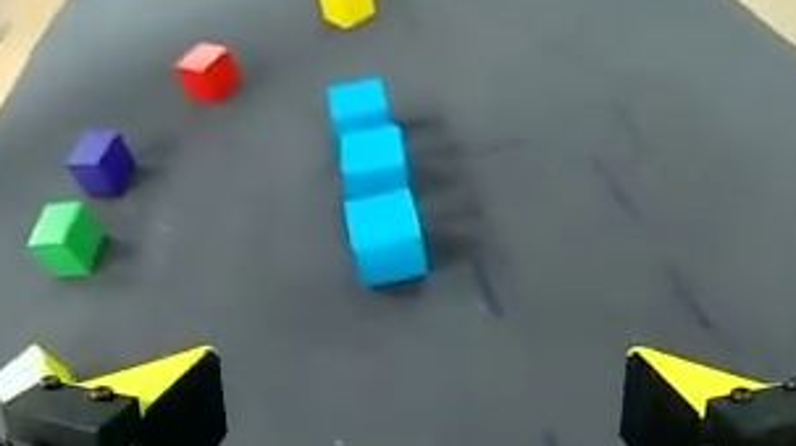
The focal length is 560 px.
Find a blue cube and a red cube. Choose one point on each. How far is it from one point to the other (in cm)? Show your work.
Blue cube: pixel (382, 221), depth ≈ 23.8 cm
Red cube: pixel (206, 69), depth ≈ 35.1 cm
Gap across the image ≈ 16.2 cm
Depth gap = 35.1 - 23.8 = 11.3 cm
Distance = √(gap across the image² + depth gap²) = √(16.2² + 11.3²) = 19.8 cm
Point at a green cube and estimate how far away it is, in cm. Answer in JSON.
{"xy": [66, 240], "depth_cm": 24.7}
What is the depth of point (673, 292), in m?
0.231
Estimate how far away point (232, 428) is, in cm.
20.0
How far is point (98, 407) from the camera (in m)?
0.064
